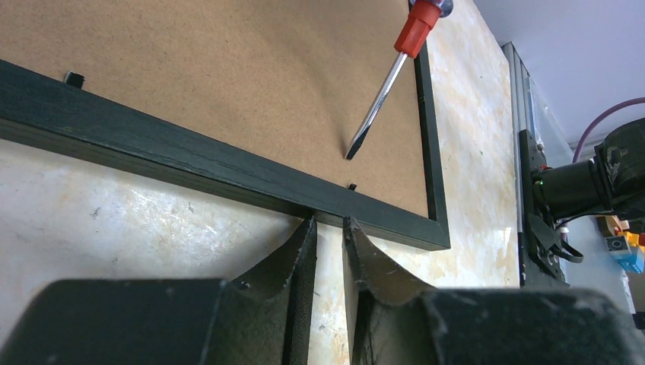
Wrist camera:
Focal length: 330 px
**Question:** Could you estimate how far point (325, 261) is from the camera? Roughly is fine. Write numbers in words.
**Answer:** Fifteen centimetres.

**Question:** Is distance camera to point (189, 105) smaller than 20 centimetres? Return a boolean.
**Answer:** True

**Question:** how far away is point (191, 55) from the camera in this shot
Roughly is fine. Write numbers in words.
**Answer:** Twelve centimetres.

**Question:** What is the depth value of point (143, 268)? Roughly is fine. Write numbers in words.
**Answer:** Ten centimetres.

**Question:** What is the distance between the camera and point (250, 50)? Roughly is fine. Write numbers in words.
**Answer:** Fifteen centimetres.

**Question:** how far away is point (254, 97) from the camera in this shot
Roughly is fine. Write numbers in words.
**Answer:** Fourteen centimetres.

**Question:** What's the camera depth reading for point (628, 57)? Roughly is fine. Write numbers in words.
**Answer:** Fifty-four centimetres.

